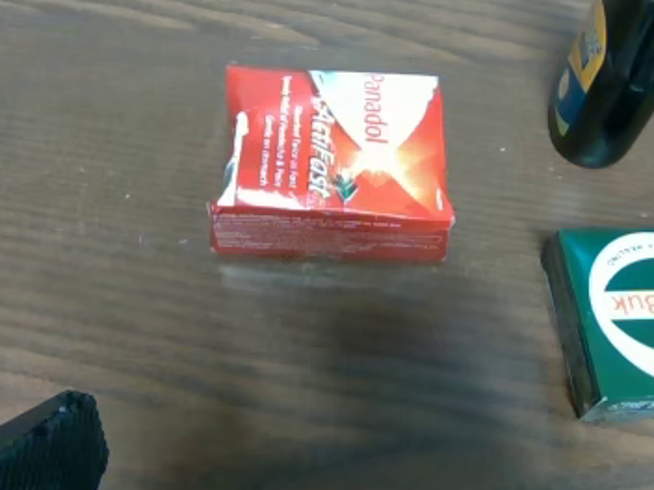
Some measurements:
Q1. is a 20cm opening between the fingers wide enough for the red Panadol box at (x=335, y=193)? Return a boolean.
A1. True

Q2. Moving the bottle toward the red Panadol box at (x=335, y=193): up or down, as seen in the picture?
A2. down

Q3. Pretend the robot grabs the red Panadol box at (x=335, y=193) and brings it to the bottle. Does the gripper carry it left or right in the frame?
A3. right

